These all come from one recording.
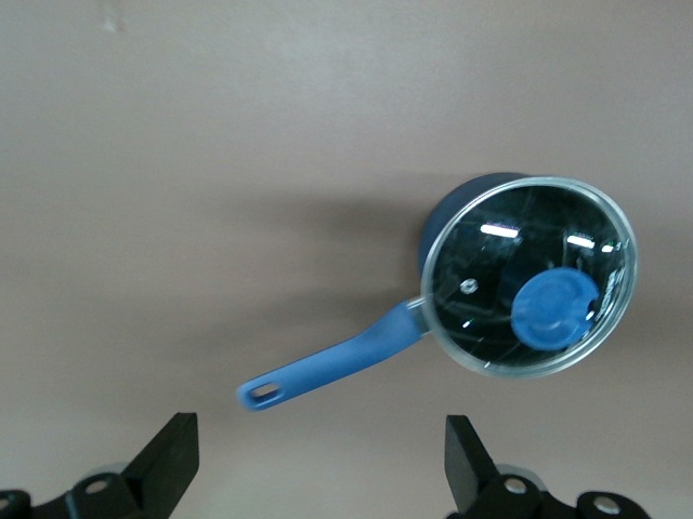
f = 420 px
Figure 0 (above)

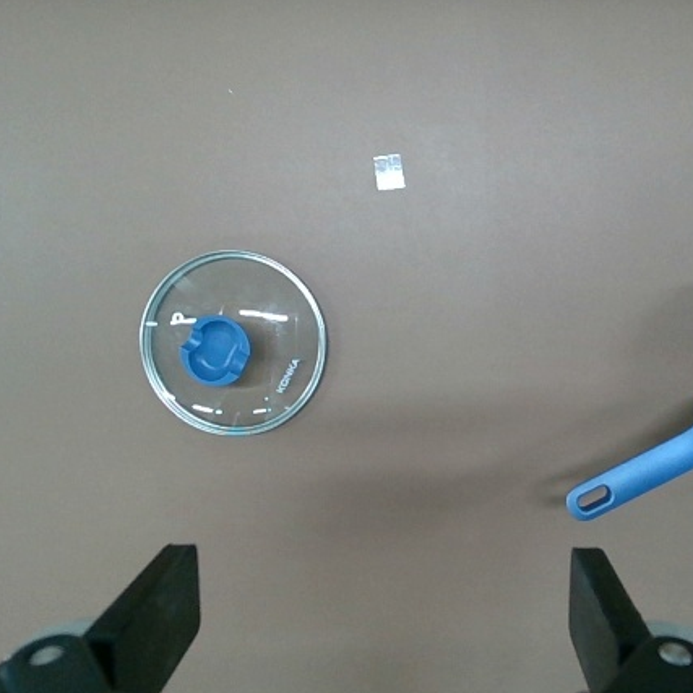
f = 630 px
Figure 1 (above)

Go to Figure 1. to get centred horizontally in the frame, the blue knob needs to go right.
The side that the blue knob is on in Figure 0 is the right.
